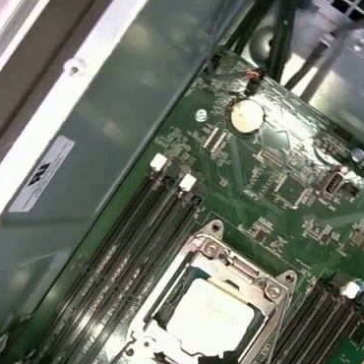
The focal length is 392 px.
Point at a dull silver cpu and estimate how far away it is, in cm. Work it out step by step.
Pixel: (213, 314)
Edges: (179, 302), (239, 342)
Span in the image = √((239 - 179)² + (342 - 302)²) = 72 px
Real span ≈ 4.4 cm
Depth = focal length × real span / span in the image = 392 × 4.4 / 72 = 24.0 cm
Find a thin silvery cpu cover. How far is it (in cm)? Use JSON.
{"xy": [230, 259], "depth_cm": 23.6}
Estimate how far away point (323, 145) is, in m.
0.243
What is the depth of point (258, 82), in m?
0.228
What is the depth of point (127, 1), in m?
0.091
